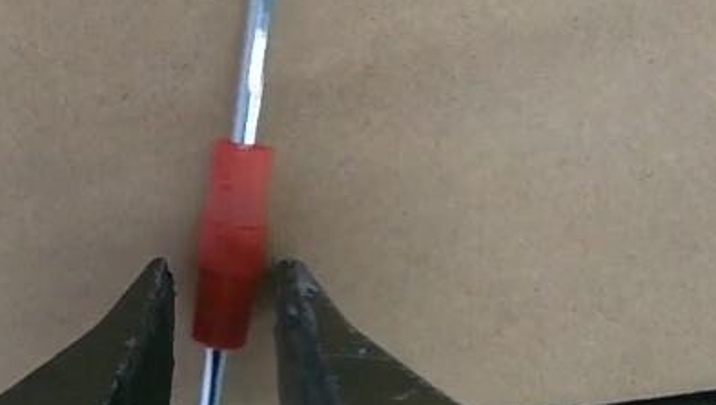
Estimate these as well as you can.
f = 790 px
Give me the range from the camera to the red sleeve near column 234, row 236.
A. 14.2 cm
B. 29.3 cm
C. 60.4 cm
A
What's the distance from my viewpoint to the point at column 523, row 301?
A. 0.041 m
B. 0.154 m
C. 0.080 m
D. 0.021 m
B
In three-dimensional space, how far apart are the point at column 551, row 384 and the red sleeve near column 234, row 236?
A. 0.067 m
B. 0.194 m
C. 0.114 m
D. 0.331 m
A
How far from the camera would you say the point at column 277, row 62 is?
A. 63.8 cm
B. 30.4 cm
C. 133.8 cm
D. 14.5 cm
D
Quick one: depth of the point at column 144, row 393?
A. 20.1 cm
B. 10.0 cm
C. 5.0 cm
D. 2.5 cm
B
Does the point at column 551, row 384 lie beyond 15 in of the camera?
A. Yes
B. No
B
